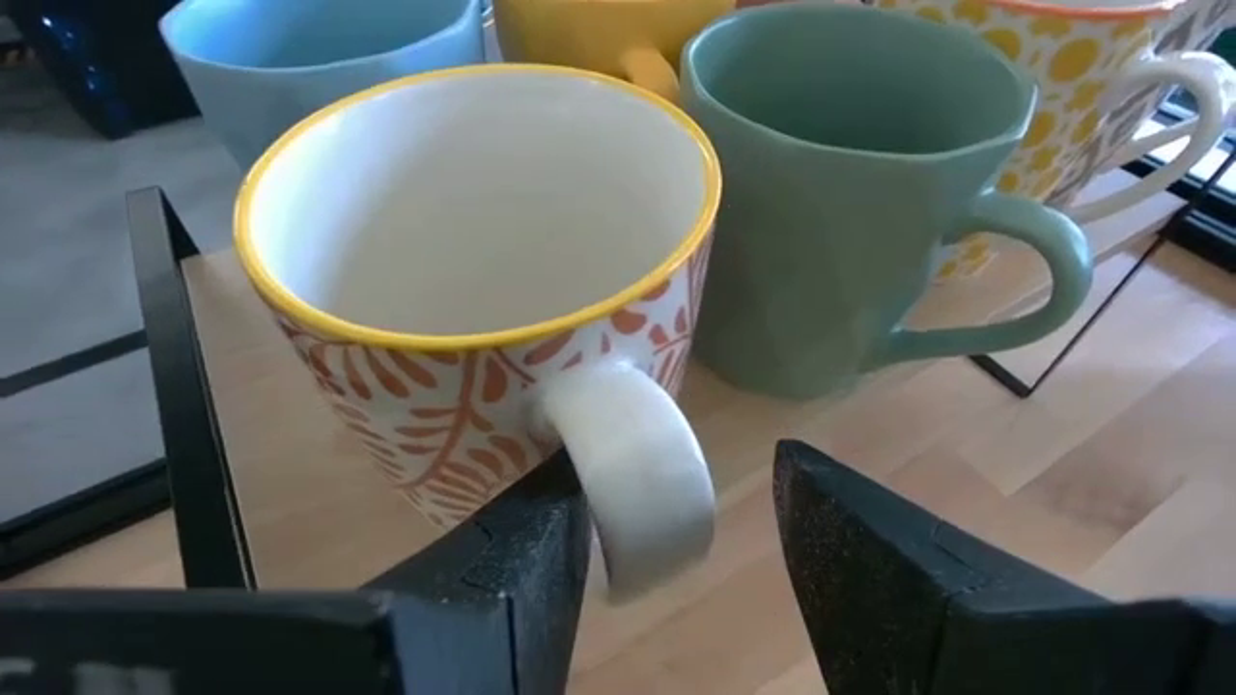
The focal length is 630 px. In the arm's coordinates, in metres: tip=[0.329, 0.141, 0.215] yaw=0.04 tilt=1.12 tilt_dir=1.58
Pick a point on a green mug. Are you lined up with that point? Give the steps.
Green mug: at (862, 194)
Going straight down, the gripper lands: below the picture
Offset right in the picture ≈ 0.042 m
Offset up in the picture ≈ 0.060 m
Picture right, in the arm's axes = (cos(yaw), sin(yaw)) = (cos(0.04), sin(0.04)) = (0.999, 0.040)
Picture up, in the arm's axes = (-sin(yaw), cos(yaw)) = (-0.040, 0.999)
Move = offset right * picture right + offset up * picture up = 0.042 * (0.999, 0.040) + 0.060 * (-0.040, 0.999) = (0.040, 0.062) m
Goal = tip + move = (0.329, 0.141) + (0.040, 0.062) = (0.369, 0.203) m
Length of the move = sqrt(0.040^2 + 0.062^2) = 0.074 m
Lined up (within 0.02 m)? 0.074 >= 0.02, so no
